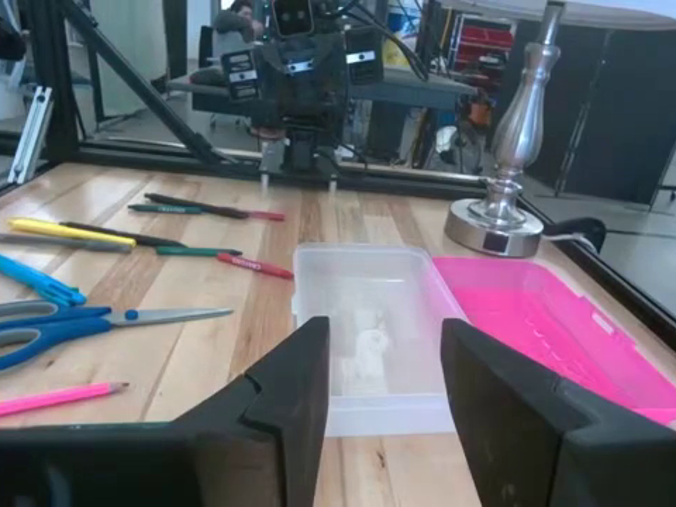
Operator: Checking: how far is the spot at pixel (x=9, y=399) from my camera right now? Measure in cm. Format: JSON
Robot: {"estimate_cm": 28.2}
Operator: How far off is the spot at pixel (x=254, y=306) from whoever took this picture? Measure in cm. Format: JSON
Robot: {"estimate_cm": 40.8}
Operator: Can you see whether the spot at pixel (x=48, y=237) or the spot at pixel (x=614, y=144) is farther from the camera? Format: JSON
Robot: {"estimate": "spot at pixel (x=614, y=144)"}
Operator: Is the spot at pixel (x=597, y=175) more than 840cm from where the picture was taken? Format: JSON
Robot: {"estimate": false}
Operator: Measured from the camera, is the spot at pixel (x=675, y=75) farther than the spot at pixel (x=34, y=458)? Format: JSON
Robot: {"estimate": true}
